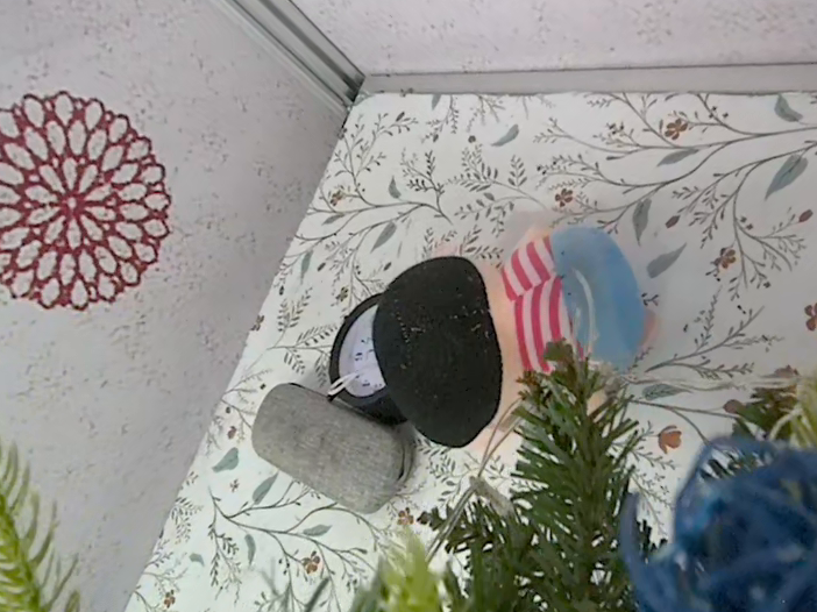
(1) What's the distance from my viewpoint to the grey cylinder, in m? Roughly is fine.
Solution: Roughly 0.57 meters
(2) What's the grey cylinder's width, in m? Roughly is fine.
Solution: Roughly 0.06 meters
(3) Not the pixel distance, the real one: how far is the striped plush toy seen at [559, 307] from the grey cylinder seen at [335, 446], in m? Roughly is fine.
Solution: Roughly 0.21 meters
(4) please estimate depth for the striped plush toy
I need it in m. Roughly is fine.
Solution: Roughly 0.47 meters
